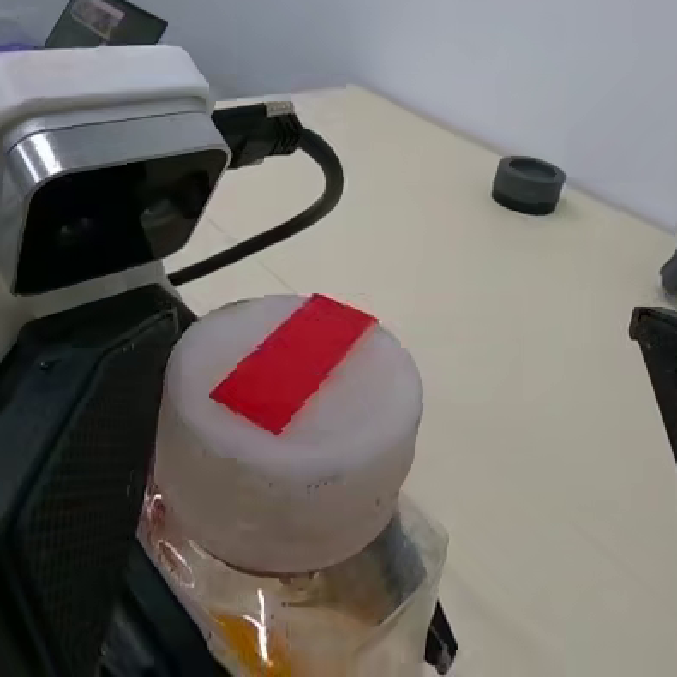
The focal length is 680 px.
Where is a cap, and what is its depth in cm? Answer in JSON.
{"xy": [297, 412], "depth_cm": 9.6}
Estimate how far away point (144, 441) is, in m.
0.088
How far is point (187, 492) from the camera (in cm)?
9.7
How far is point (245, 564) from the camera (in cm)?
9.9
